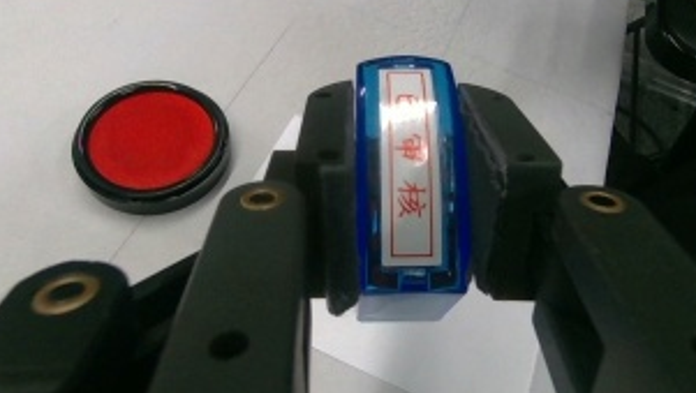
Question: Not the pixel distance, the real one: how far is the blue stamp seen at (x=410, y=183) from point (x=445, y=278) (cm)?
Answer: Best guess: 1.9 centimetres.

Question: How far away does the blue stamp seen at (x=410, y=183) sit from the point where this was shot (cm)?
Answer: It's roughly 9.2 centimetres from the lens.

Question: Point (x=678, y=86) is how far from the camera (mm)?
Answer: 1168 millimetres from the camera.

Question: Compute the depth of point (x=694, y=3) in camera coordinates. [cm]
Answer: 74.8 centimetres from the camera.

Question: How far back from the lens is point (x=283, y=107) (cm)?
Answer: Looks like 26.7 centimetres.

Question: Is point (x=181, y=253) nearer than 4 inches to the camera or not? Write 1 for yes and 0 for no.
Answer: 0

